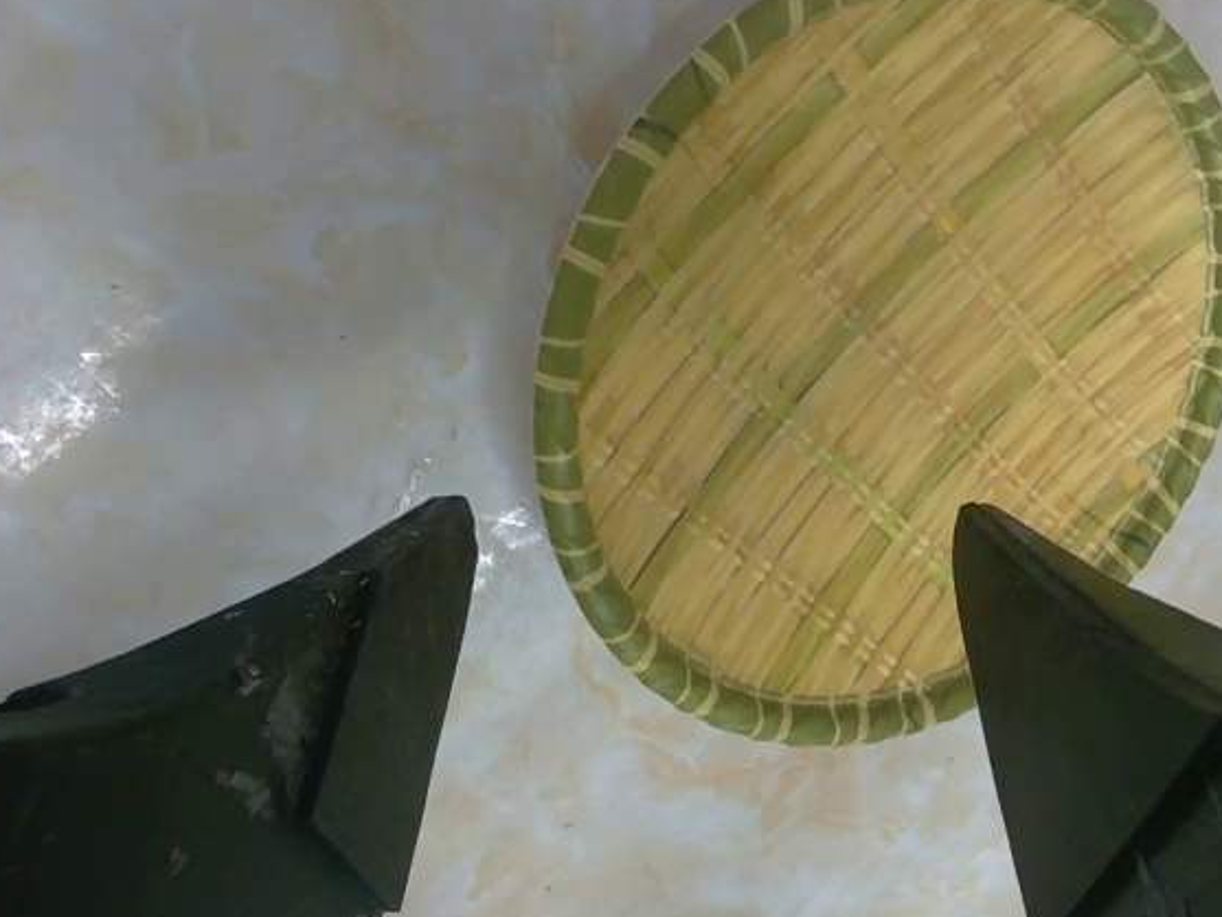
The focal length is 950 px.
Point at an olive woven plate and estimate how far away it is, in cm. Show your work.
Pixel: (894, 319)
Endpoints: (597, 630), (1183, 43)
Apparent size = √((1183 - 597)² + (630 - 43)²) = 829 px
Physical size ≈ 17.1 cm
Depth = focal length · physical size / apparent size = 950 · 17.1 / 829 = 19.6 cm
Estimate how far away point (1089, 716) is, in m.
0.095
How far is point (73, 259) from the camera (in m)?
0.156
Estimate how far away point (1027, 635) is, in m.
0.113
